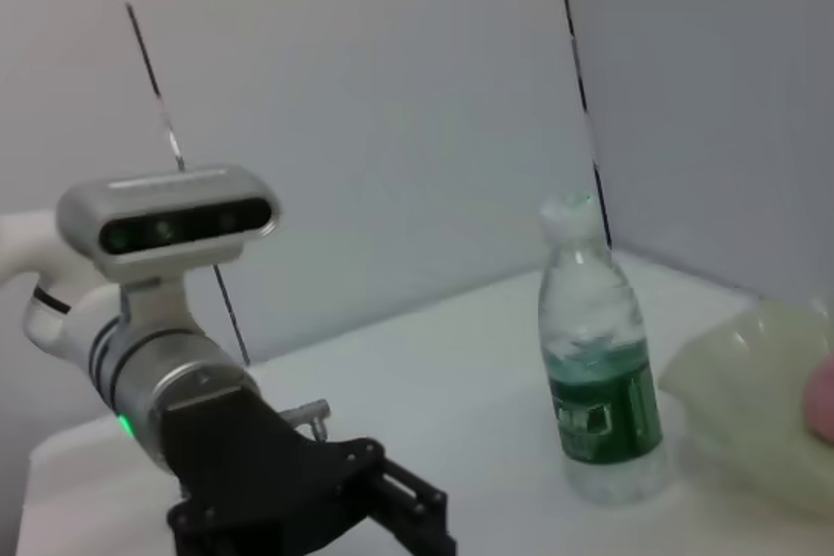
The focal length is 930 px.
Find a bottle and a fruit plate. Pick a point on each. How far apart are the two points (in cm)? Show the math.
Bottle: at (591, 327), depth ≈ 49.3 cm
Fruit plate: at (738, 379), depth ≈ 57.6 cm
Offset in the image plane ≈ 10.9 cm
Depth offset = 57.6 − 49.3 = 8.3 cm
Distance = √(offset in the image plane² + depth offset²) = √(10.9² + 8.3²) = 13.7 cm
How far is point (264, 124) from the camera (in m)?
0.838
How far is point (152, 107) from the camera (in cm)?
80.1
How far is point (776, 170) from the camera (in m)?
0.701
